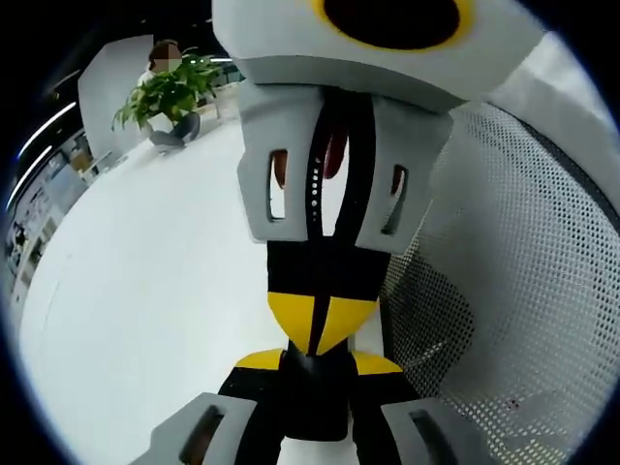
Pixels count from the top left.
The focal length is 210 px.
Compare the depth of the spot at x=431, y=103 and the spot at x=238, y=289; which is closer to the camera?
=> The spot at x=431, y=103.
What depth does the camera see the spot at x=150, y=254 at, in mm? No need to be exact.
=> About 186 millimetres.
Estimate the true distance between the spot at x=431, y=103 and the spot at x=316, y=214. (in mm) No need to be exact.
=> About 61 millimetres.
